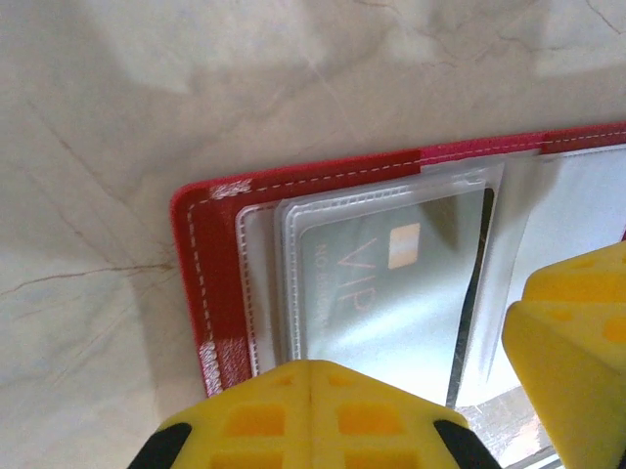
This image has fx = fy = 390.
Q: does the surface at column 120, row 264 sit closer to the lens than the pale grey credit card at pixel column 391, row 282 does
Return a boolean.
A: true
Q: Which object has the greater depth, the surface at column 448, row 213 or the surface at column 168, row 181?
A: the surface at column 448, row 213
Q: Is the surface at column 380, row 221 further away from the camera than the surface at column 483, row 317? Return a boolean.
A: false
Q: Under 20 centimetres from the camera, the surface at column 394, row 261? Return a boolean.
A: true
Q: Say the depth of the surface at column 347, row 31. [cm]
A: about 7.6 centimetres
